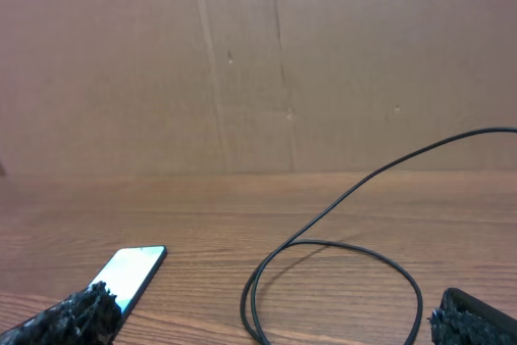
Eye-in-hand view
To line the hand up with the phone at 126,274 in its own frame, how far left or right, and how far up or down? 7.7 in left, 8.2 in down
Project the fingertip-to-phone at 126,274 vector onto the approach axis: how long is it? 10.2 in
